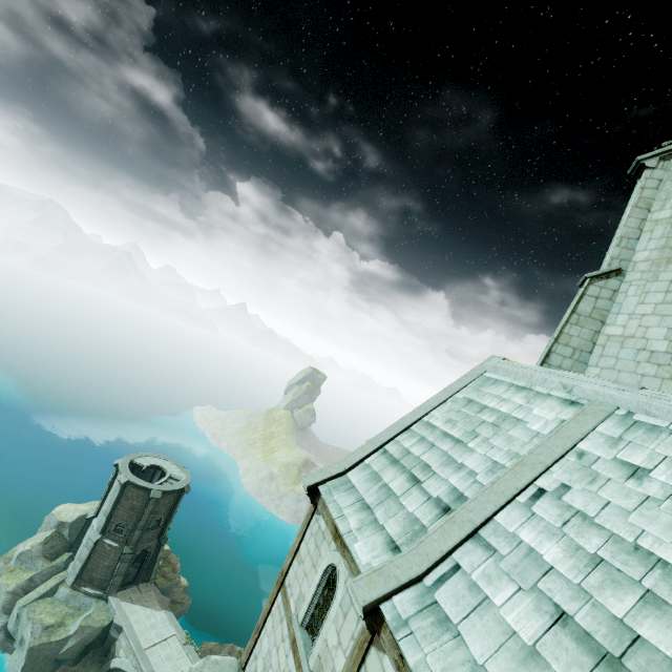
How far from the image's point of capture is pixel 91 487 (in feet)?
198

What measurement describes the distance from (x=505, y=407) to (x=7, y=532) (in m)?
66.7

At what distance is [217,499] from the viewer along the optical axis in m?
67.5

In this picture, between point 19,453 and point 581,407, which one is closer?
point 581,407

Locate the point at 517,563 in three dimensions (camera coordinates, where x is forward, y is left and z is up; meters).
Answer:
(5.67, -3.06, -3.83)

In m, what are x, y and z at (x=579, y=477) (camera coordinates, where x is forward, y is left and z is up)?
(6.48, -4.69, -2.73)

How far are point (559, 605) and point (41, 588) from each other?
41.6 metres

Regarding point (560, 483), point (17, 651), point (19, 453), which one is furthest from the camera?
point (19, 453)

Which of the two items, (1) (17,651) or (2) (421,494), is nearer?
(2) (421,494)

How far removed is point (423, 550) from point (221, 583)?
60.9m

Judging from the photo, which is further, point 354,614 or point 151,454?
point 151,454

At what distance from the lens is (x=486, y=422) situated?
901 centimetres

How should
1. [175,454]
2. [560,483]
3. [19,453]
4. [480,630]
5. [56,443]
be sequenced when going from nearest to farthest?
1. [480,630]
2. [560,483]
3. [19,453]
4. [56,443]
5. [175,454]

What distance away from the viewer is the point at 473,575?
580 centimetres

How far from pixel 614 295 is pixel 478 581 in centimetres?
963

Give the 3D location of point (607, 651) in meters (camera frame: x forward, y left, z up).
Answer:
(4.28, -3.46, -4.02)

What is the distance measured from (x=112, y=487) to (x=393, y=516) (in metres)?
34.8

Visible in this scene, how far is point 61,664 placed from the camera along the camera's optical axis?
2681cm

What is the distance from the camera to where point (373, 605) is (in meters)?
5.85

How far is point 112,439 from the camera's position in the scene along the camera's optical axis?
73500 millimetres

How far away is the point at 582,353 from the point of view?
10523 millimetres

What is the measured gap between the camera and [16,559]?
29953mm

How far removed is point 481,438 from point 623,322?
19.3 feet
